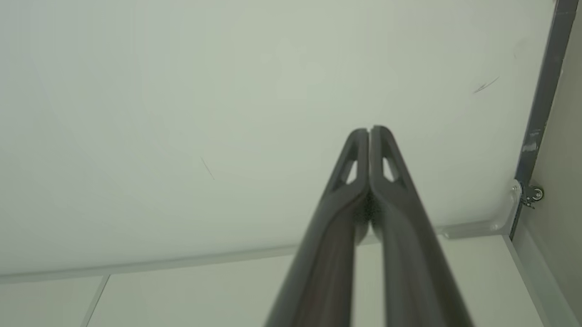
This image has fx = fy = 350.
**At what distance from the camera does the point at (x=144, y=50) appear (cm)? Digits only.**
70.0

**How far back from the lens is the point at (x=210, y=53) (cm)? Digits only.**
69.4

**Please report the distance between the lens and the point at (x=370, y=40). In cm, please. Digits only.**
64.8

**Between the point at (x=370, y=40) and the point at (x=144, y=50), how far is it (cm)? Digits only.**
43.0

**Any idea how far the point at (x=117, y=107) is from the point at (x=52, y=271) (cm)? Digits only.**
69.3

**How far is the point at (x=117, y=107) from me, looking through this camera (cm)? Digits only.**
79.4

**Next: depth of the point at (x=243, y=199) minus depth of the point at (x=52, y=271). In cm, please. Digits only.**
-23.3

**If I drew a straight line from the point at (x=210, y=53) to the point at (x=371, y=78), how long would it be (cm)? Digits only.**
32.1

